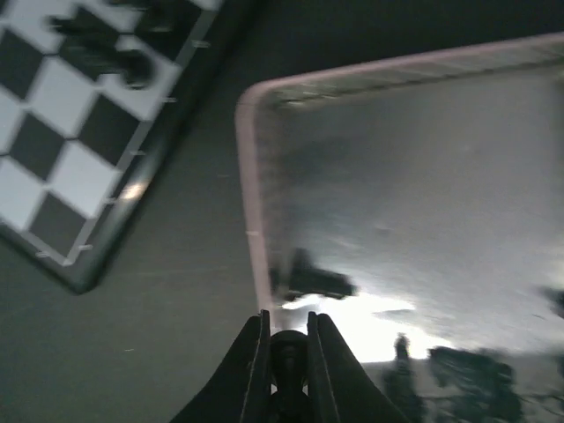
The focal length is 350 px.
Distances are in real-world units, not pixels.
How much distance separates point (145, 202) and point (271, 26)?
0.118 m

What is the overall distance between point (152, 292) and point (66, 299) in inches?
2.34

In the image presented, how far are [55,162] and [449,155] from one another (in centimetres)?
21.1

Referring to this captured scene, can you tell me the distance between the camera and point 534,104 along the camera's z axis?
165 mm

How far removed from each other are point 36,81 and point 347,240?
18.8 centimetres

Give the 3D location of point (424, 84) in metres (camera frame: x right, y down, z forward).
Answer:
(0.073, -0.064, 0.170)

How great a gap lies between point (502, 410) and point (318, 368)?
6.61 inches

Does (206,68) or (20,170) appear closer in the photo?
(206,68)

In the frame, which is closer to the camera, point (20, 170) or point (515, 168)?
point (515, 168)

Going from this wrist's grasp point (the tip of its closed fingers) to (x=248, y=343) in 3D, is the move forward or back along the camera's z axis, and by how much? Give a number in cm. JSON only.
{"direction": "back", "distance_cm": 2.3}

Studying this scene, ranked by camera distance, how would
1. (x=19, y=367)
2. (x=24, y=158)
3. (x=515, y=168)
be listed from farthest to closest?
(x=19, y=367) > (x=24, y=158) > (x=515, y=168)

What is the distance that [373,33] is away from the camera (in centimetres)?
17.2

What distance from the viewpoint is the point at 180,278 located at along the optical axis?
0.205 m

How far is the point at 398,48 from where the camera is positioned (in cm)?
17.1

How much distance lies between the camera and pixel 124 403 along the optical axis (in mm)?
223

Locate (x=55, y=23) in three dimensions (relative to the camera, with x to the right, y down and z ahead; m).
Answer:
(-0.102, -0.086, 0.156)

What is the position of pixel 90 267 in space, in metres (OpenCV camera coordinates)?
(-0.108, 0.032, 0.197)

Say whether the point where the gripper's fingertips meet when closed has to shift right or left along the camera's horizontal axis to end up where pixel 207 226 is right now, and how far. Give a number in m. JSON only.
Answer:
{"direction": "left", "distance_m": 0.043}

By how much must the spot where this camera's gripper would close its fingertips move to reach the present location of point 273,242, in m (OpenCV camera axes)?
(-0.005, -0.016, 0.098)

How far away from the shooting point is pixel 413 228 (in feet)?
0.592

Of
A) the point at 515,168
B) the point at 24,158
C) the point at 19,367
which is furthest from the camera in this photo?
the point at 19,367

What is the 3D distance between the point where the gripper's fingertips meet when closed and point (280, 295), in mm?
103

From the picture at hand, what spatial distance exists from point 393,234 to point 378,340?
0.199ft

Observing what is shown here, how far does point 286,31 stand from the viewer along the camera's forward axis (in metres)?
0.177

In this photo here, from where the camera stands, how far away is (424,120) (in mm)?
172

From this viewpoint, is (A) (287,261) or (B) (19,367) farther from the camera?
(B) (19,367)

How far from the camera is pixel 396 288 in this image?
0.611ft
